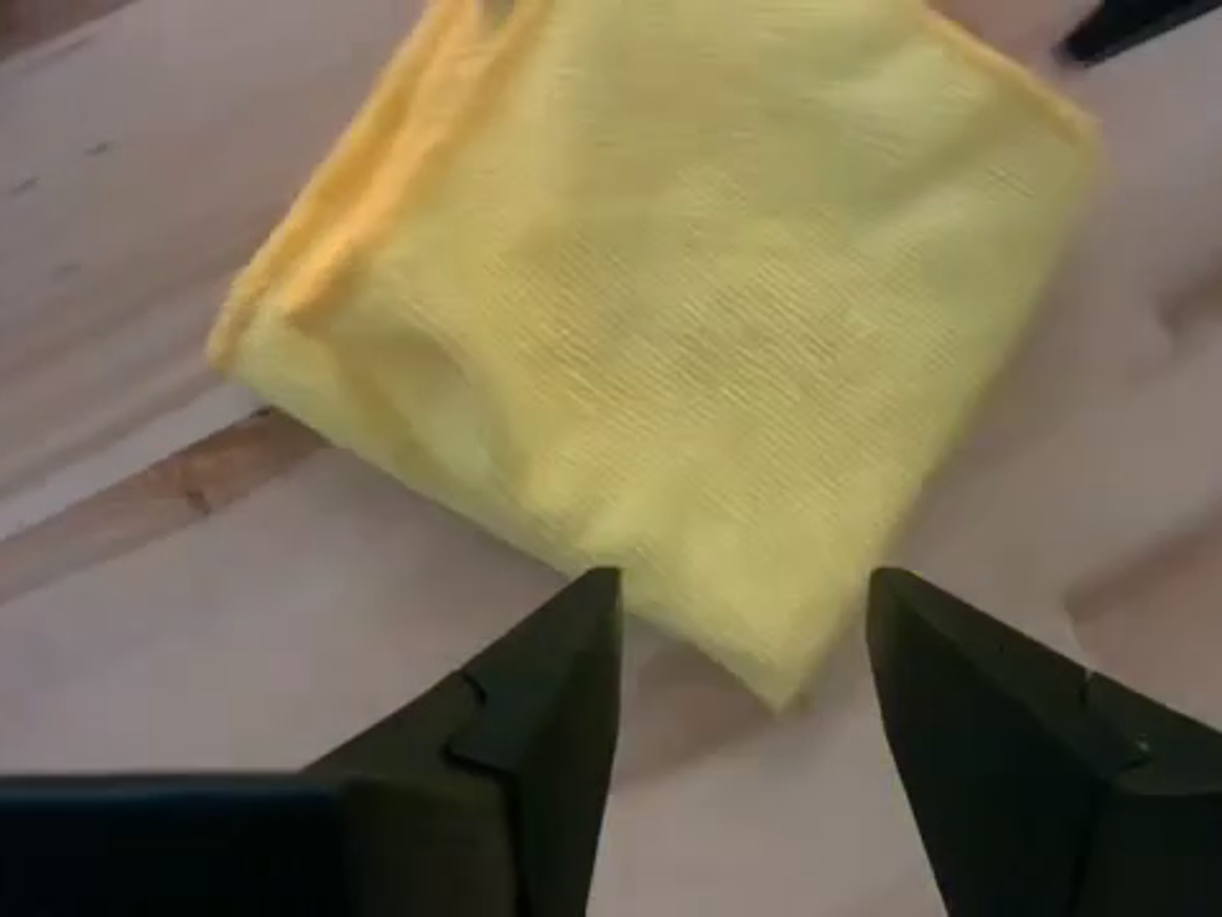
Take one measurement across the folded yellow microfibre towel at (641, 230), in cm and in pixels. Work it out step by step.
Real size ≈ 14.3 cm
Edge pixels: (381, 72), (962, 426)
Apparent size = √((962 − 381)² + (426 − 72)²) = 680 px
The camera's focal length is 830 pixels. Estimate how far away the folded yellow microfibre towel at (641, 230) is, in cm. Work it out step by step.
Distance from the camera = focal length × real size ÷ apparent size = 830 × 14.3 ÷ 680 = 17.5 cm
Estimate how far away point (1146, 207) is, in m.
0.209
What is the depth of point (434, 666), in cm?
19.0
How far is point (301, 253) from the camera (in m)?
0.166
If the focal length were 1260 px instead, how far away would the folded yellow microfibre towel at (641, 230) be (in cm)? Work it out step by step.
Distance from the camera = focal length × real size ÷ apparent size = 1260 × 14.3 ÷ 680 = 26.5 cm
